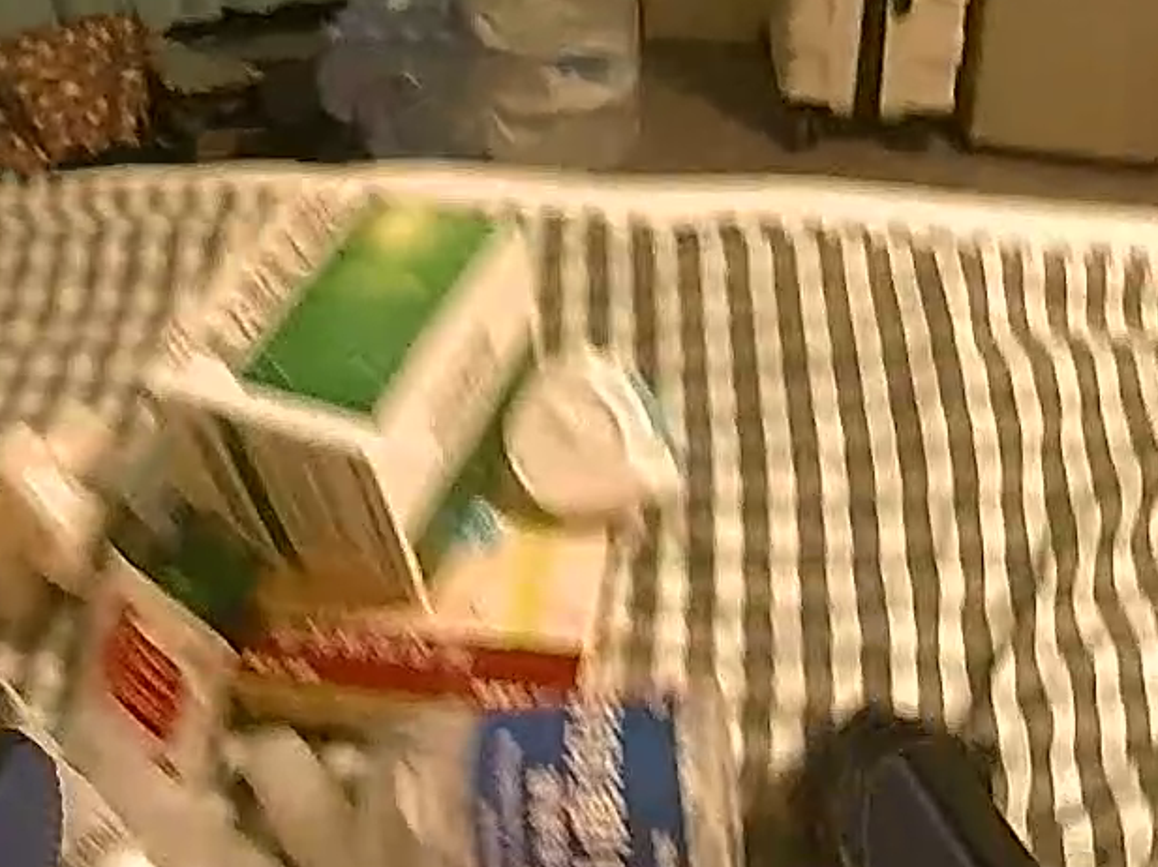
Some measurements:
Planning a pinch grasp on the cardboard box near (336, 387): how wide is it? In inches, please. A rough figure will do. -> 3in, roughly.
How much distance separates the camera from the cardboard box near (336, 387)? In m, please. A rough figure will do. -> Its depth is about 0.28m.
